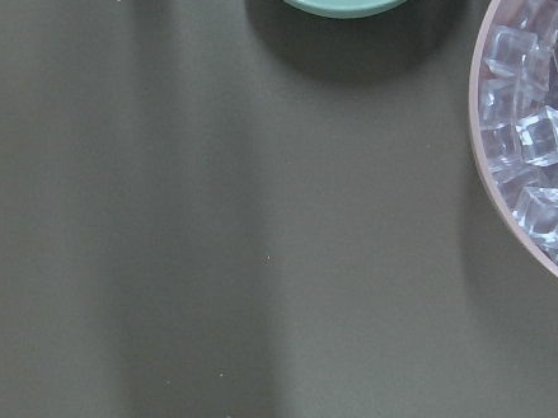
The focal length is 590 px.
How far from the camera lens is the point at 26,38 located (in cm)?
37.6

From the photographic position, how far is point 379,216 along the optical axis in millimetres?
347

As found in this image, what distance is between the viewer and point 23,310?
366mm

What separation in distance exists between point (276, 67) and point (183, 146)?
0.074m

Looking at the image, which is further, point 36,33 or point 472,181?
point 36,33

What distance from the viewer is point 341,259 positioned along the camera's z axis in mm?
348

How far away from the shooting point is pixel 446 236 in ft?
1.123

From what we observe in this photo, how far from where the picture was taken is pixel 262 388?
0.349 m

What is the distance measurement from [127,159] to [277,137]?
0.302ft

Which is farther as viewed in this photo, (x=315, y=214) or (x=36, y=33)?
(x=36, y=33)

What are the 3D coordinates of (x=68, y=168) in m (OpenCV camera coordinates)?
(-0.128, -0.025, 0.369)

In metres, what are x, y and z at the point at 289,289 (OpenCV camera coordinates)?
(0.006, 0.048, 0.351)

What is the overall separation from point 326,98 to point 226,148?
0.067m

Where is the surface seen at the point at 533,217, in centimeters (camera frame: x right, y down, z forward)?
(12.3, 0.4, 27.6)

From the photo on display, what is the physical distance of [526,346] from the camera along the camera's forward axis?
0.334 meters

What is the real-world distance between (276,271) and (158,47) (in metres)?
0.155

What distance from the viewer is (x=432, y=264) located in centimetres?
34.2

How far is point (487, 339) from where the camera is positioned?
33.7 centimetres

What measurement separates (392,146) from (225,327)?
0.147 m

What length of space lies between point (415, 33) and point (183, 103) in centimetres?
14.7

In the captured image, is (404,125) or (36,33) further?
(36,33)
